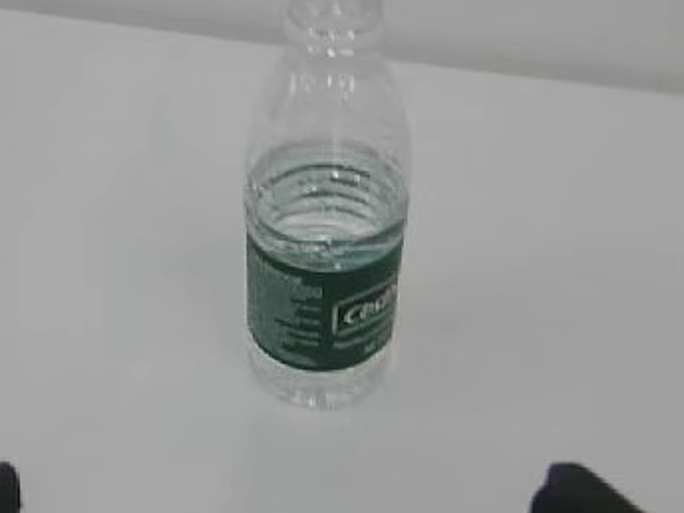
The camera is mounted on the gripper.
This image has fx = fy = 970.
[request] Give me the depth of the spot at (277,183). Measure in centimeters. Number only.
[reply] 32.6
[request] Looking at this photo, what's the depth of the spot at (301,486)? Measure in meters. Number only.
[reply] 0.366
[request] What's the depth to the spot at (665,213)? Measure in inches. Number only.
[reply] 19.5
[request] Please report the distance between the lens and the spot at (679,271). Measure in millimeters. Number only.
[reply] 465
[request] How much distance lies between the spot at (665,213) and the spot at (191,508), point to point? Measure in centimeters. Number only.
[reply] 28.0
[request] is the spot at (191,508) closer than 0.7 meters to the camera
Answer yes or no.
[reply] Yes
